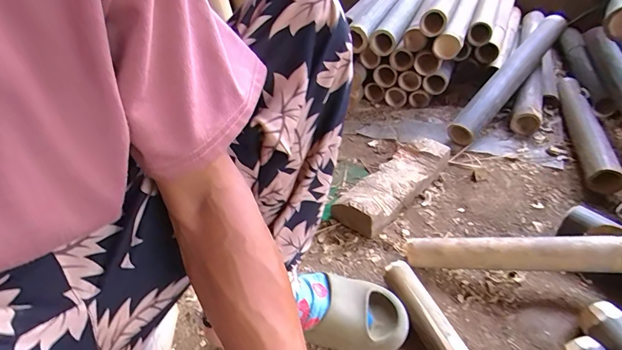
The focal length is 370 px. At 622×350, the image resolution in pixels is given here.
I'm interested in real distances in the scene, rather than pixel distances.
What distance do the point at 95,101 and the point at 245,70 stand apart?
12.5 centimetres

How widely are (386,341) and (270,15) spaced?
1.368 ft

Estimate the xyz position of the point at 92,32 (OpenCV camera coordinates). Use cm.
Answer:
(-11.7, -7.6, 19.9)

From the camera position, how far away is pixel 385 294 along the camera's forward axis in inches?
21.32

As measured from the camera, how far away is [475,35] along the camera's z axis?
37.54 inches

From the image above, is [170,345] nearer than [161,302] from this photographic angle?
No

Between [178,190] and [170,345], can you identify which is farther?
[170,345]

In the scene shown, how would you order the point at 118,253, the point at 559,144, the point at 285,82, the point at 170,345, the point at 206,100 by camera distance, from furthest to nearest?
the point at 559,144
the point at 170,345
the point at 285,82
the point at 118,253
the point at 206,100

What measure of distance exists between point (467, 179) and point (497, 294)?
28.3cm

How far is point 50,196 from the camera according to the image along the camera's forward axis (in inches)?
8.67

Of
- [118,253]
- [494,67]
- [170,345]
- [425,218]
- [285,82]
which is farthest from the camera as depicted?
[494,67]

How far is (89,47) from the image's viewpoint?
0.660 feet

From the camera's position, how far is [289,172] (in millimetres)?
402

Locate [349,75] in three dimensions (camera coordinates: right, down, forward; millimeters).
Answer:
(42, -109, 404)

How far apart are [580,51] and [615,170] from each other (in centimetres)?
55.6

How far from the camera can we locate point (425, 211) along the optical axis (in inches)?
29.24

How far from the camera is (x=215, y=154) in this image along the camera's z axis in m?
0.28

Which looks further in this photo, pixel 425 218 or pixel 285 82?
pixel 425 218

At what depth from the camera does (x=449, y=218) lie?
716 mm

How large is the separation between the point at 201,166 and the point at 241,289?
0.318 ft

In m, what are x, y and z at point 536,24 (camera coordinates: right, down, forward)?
(0.683, -0.455, 1.124)

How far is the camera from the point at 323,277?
55.6 centimetres

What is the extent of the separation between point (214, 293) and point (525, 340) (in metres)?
0.44
